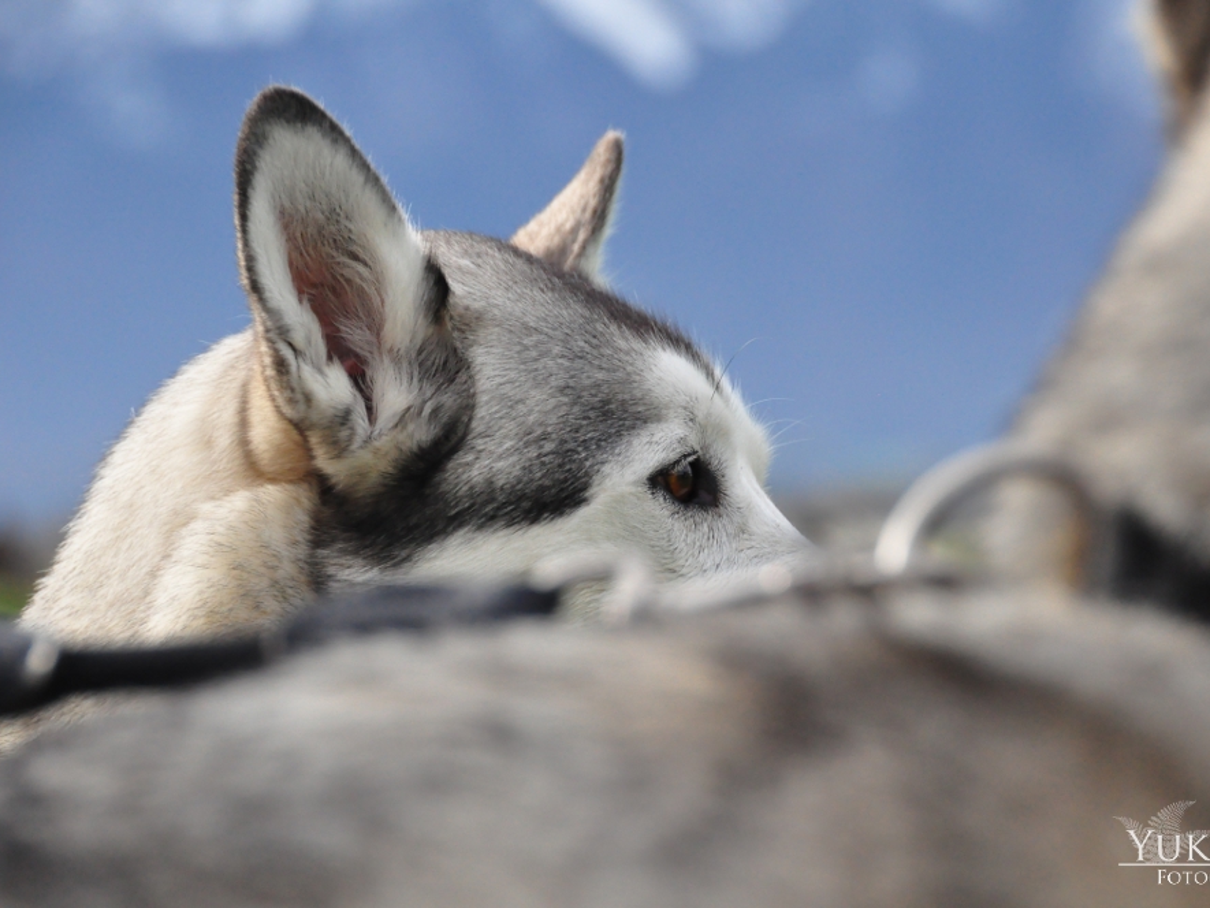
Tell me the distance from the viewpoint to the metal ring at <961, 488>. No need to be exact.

The depth is 35 cm.

